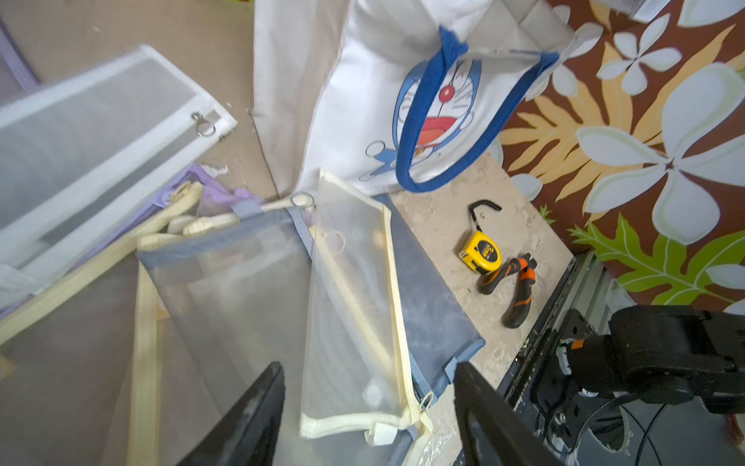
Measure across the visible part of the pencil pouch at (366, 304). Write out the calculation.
Real size ≈ 22.7 cm
Edge pixels: (359, 430), (373, 200)
Size in the image = sqrt((373 - 359)^2 + (430 - 200)^2) = 230 px
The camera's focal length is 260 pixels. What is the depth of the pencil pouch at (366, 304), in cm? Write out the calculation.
Distance from the camera = focal length * real size / size in the image = 260 * 22.7 / 230 = 25.7 cm
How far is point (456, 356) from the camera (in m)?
0.306
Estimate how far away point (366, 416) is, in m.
0.208
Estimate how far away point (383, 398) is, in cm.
23.2
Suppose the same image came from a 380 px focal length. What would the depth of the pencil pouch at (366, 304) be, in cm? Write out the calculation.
Distance from the camera = focal length * real size / size in the image = 380 * 22.7 / 230 = 37.5 cm
